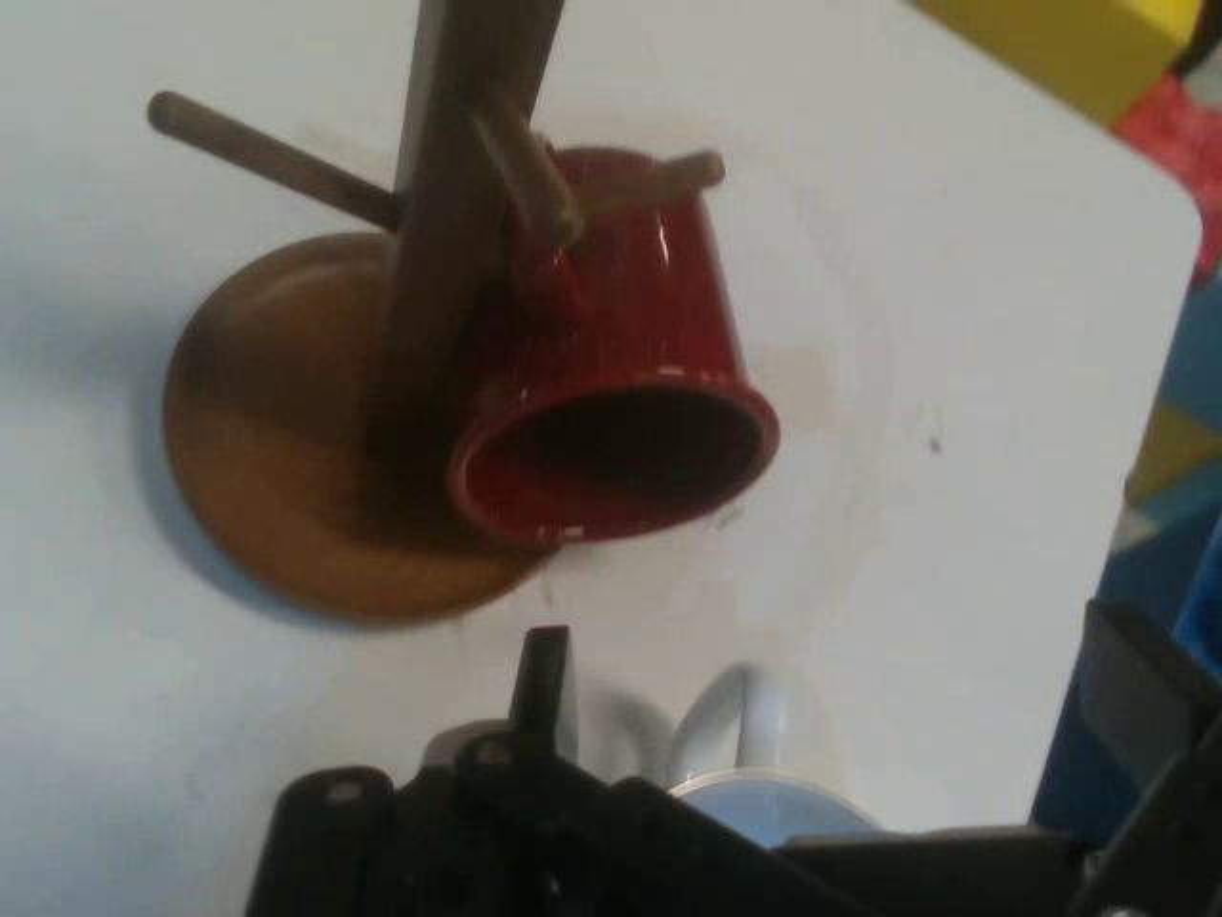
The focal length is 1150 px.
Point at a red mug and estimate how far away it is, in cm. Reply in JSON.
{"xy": [617, 421], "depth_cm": 39.8}
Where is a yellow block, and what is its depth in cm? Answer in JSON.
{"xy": [1093, 52], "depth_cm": 84.3}
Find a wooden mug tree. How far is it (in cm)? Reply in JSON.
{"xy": [308, 425], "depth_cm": 39.4}
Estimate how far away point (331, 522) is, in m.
0.385
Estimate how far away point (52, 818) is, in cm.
33.5
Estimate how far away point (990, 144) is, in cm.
57.6
